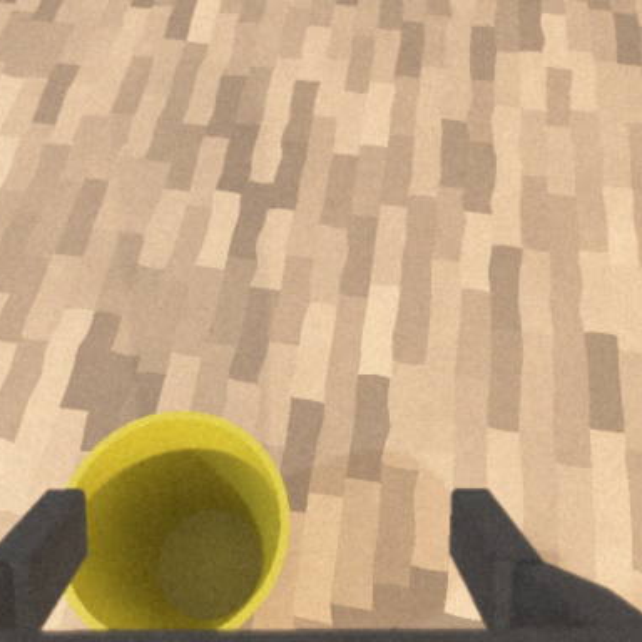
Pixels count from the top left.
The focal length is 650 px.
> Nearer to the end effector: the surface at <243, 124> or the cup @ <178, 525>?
the cup @ <178, 525>
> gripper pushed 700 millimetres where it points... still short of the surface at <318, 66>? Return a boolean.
false
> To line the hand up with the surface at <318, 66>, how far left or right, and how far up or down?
26 millimetres right / 177 millimetres up
